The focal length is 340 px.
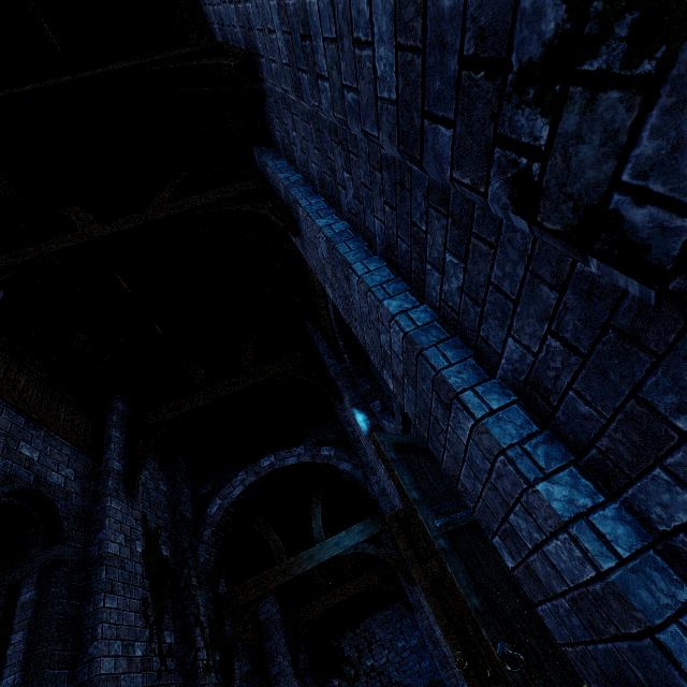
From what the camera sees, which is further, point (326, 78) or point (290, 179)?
point (290, 179)

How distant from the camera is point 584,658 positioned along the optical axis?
1.66 meters

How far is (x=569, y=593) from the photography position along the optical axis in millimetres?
1557

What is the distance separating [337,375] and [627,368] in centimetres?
594

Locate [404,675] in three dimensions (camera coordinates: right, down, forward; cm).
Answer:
(228, 1248, 1290)

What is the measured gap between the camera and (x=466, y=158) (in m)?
1.11

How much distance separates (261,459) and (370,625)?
10130 millimetres

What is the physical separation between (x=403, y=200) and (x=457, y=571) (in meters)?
2.50

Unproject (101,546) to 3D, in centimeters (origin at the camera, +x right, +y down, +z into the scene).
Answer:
(-378, 318, 537)

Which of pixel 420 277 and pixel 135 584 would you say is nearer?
pixel 420 277

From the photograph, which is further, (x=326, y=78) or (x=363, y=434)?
(x=363, y=434)

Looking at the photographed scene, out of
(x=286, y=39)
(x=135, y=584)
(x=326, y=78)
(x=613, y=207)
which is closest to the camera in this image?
(x=613, y=207)

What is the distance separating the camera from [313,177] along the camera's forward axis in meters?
3.88

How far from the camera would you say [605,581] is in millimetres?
1312

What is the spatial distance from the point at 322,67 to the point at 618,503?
2553 millimetres

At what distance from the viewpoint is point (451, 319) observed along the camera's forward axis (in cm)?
220

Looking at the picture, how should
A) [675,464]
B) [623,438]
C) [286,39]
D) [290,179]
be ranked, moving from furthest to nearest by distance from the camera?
[290,179]
[286,39]
[623,438]
[675,464]

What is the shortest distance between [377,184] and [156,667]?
8.14 metres

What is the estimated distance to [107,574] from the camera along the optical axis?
516 centimetres

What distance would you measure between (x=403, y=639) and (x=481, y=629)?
15281 millimetres

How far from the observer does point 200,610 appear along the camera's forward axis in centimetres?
729

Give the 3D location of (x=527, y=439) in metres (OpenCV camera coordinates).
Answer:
(0.91, 0.48, 1.70)

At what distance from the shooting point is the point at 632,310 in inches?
43.0
